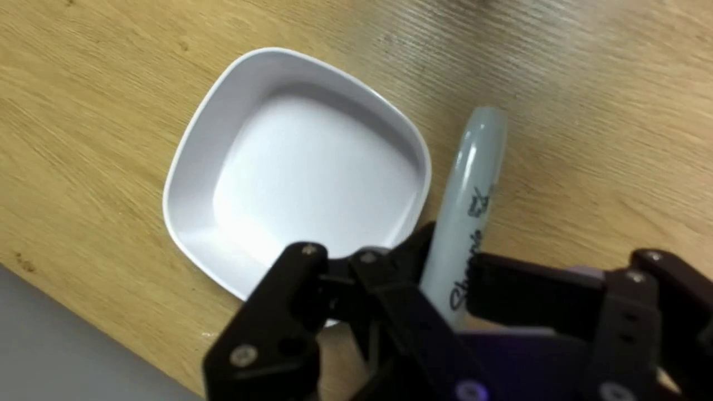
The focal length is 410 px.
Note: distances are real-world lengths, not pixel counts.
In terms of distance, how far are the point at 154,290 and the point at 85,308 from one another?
0.074m

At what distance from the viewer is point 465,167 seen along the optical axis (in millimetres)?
141

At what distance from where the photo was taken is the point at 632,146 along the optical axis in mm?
304

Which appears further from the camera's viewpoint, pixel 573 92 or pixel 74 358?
pixel 74 358

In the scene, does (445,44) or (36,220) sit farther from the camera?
(36,220)

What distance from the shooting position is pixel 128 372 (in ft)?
1.235

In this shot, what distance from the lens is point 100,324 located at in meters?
0.382

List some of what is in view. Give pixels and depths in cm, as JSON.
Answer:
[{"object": "marker", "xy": [473, 161], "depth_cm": 14.1}]

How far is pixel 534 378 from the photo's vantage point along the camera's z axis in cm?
8.2

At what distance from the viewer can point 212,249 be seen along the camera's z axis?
337 millimetres

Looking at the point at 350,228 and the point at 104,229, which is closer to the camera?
the point at 350,228

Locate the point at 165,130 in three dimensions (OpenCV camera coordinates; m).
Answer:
(-0.171, -0.064, 0.362)

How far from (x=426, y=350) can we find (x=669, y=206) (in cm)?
31.0

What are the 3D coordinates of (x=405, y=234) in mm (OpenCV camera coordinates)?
(36, 25, 311)

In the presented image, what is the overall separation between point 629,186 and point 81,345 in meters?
0.488

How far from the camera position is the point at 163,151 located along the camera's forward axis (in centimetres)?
36.4

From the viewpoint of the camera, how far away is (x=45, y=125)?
0.381 metres

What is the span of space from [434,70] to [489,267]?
228mm
